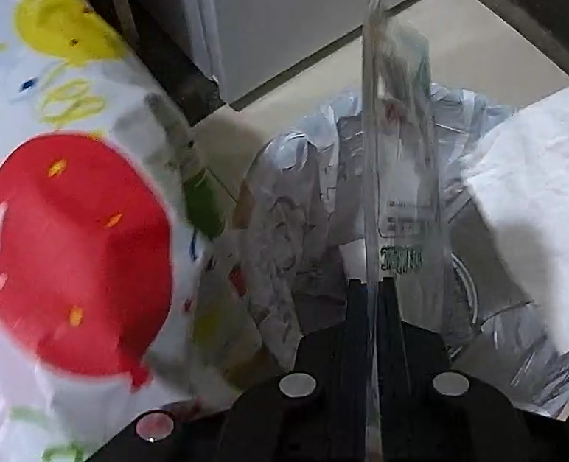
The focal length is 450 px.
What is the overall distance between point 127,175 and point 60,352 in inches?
1.50

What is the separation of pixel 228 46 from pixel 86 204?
49.2 centimetres

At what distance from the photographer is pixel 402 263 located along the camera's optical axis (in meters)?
0.138

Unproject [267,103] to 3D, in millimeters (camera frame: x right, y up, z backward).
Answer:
(-27, 186, -651)

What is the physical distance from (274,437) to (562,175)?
0.154 metres

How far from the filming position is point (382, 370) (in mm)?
86

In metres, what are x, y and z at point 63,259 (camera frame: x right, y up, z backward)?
(-0.043, -0.006, -0.080)

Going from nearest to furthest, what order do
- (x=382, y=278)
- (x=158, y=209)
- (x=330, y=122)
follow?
1. (x=158, y=209)
2. (x=382, y=278)
3. (x=330, y=122)

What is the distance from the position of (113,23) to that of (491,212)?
0.582 m

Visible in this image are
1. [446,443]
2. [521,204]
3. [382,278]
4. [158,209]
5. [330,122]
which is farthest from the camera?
[330,122]

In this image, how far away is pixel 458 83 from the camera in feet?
2.172

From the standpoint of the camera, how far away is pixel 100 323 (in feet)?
0.257

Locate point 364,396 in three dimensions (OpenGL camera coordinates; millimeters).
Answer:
(14, -31, -79)

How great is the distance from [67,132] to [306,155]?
9.41 inches

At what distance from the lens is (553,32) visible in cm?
69.7

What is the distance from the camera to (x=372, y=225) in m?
0.128

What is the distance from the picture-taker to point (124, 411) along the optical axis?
0.077 meters

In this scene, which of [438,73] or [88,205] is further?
[438,73]

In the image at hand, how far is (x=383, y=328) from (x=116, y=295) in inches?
2.24

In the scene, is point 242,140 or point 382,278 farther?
point 242,140

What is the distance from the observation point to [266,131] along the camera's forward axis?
63.5cm

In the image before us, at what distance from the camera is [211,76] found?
1.954 ft

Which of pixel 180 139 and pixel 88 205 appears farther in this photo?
pixel 180 139
